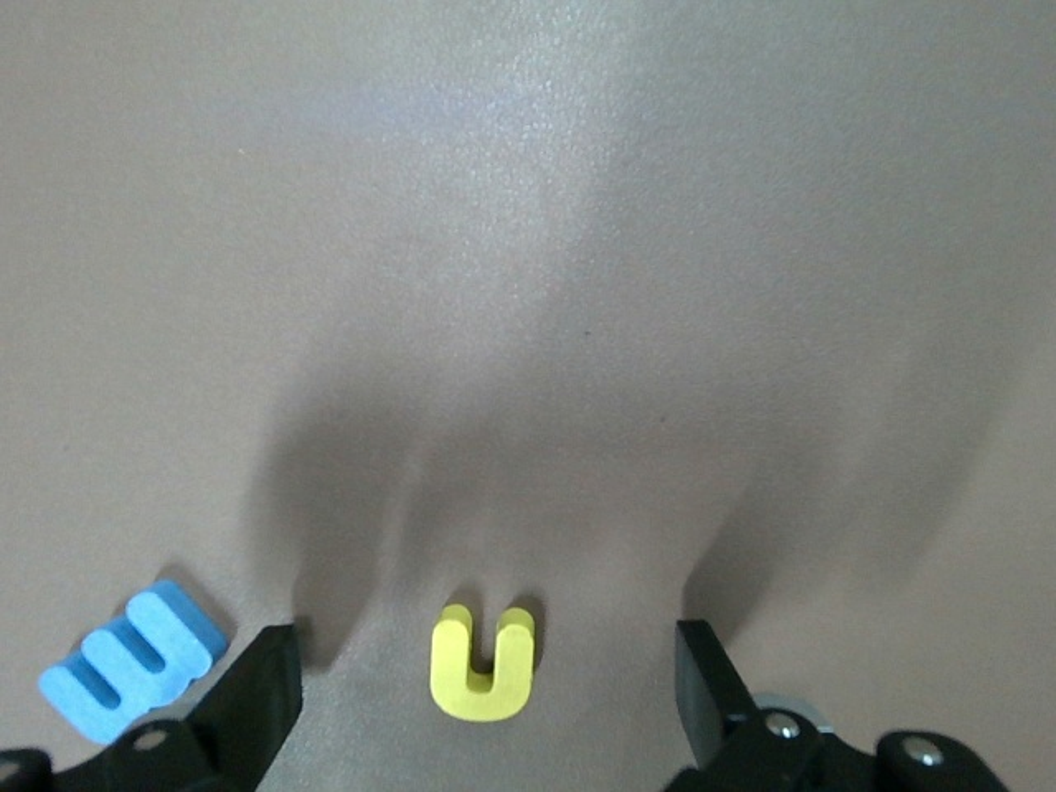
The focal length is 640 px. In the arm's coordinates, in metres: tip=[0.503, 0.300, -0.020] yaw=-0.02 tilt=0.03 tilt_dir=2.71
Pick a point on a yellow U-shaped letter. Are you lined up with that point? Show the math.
Yellow U-shaped letter: at (467, 693)
Where the gripper would land: (489, 631)
Offset right in the picture ≈ -0.003 m
Offset up in the picture ≈ -0.005 m
Picture right, in the arm's axes = (cos(yaw), sin(yaw)) = (cos(-0.02), sin(-0.02)) = (1.000, -0.020)
Picture up, in the arm's axes = (-sin(yaw), cos(yaw)) = (0.020, 1.000)
Move = offset right · picture right + offset up · picture up = -0.003 · (1.000, -0.020) + (-0.005) · (0.020, 1.000) = (-0.003, -0.005) m
Goal = tip + move = (0.503, 0.300) + (-0.003, -0.005) = (0.500, 0.295) m
Distance to move = √((-0.003)² + (-0.005)²) = 0.006 m
Lined up (within 0.02 m)? 0.006 < 0.02, so yes
